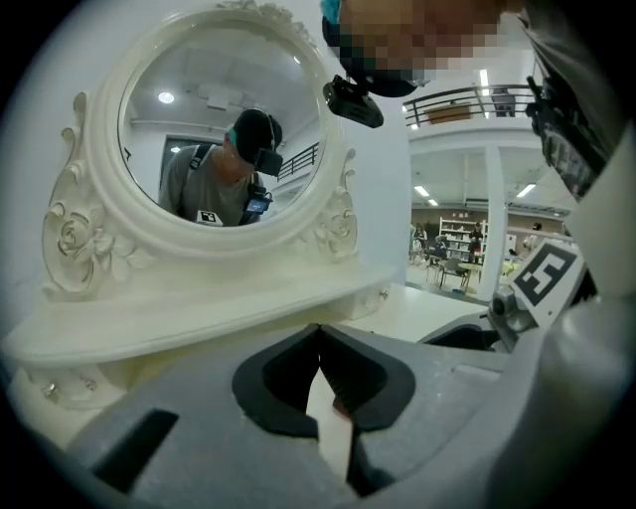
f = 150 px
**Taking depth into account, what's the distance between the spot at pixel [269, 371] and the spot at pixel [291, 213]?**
About 256 mm

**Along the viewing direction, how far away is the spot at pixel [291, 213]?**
About 275 mm

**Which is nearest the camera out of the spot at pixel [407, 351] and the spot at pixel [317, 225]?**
The spot at pixel [407, 351]

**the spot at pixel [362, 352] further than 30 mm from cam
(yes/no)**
Yes

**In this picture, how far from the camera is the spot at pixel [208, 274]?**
About 201 mm

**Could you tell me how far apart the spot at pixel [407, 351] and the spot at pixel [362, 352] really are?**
About 23 mm

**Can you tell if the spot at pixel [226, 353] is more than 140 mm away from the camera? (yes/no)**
No

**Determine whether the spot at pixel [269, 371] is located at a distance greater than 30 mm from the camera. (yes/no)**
Yes

